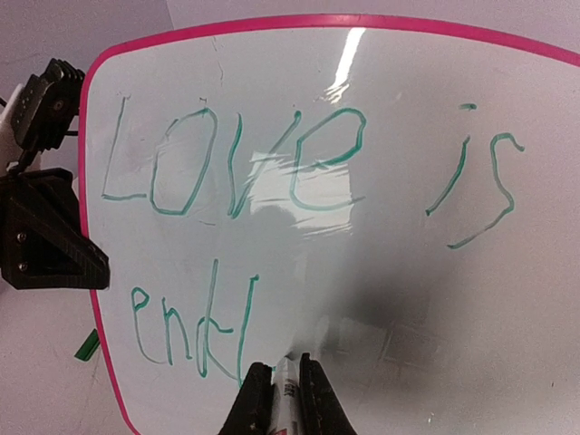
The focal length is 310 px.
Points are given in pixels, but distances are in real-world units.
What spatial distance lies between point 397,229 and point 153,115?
115 mm

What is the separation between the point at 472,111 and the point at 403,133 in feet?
0.092

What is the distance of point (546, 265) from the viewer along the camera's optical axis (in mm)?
94

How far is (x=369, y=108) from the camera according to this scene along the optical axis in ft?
0.343

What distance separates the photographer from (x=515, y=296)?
3.93 inches

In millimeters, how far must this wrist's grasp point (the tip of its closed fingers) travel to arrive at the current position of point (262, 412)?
30

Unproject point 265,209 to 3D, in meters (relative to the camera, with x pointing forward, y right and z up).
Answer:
(0.123, -0.007, 0.003)

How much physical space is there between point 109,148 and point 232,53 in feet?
0.261

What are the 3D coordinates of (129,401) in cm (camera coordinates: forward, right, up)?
(18.0, -11.2, -13.3)

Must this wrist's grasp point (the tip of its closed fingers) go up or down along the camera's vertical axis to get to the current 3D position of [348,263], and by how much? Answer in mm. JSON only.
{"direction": "up", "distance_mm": 34}

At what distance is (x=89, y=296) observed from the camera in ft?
1.082

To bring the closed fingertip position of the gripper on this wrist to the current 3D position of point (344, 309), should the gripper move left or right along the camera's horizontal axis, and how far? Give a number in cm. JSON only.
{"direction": "right", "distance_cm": 2.3}

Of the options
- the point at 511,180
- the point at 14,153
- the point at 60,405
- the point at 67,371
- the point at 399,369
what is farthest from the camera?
the point at 67,371

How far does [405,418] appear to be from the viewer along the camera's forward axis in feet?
0.403

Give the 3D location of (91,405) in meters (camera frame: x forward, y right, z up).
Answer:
(0.234, -0.193, -0.189)

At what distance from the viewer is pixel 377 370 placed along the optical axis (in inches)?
4.81

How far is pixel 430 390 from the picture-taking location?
117 millimetres

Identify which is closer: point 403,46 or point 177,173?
point 403,46

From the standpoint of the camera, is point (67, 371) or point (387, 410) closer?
point (387, 410)

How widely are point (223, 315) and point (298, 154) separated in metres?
0.080

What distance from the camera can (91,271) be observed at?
0.498 feet

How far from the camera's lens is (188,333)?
0.147 meters

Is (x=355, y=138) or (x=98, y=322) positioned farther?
(x=98, y=322)

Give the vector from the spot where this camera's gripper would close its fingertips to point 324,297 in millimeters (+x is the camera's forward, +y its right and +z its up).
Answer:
(29, 14, 19)

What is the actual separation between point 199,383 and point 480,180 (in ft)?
0.551

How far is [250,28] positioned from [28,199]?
0.155 meters

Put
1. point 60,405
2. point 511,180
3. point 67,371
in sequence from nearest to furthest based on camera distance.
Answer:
point 511,180, point 60,405, point 67,371
